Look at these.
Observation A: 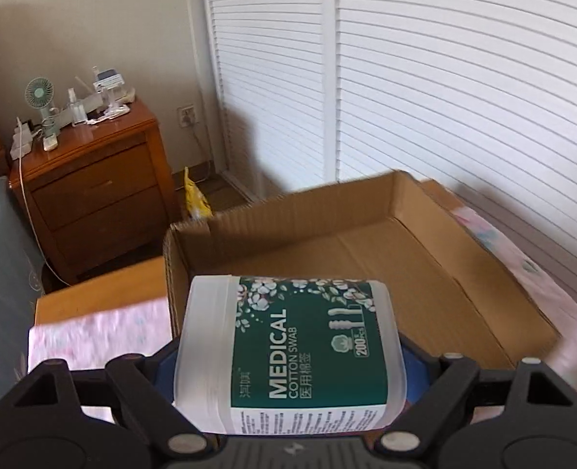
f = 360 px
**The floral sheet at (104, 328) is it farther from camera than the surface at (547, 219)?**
no

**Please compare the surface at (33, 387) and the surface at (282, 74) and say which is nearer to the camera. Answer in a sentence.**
The surface at (33, 387) sits closer.

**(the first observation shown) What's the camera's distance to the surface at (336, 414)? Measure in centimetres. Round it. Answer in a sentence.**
It's about 11 centimeters away.

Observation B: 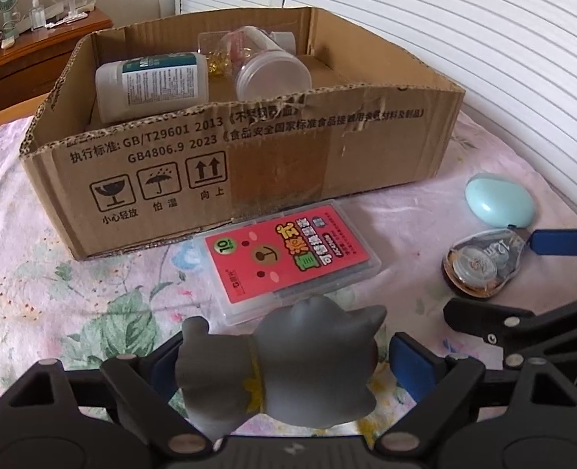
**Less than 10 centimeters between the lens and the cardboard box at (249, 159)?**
no

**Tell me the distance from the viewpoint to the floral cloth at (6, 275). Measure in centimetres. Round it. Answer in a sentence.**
I'd say 17 centimeters.

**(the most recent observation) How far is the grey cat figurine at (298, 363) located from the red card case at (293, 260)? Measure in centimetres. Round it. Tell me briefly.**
8 centimeters or so.

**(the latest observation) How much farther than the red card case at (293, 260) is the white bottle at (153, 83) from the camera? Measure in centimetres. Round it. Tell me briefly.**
Roughly 4 centimeters farther from the camera.

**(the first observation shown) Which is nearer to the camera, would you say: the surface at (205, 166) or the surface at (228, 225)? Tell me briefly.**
The surface at (228, 225), by the look of it.

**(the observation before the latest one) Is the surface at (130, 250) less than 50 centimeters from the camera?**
no

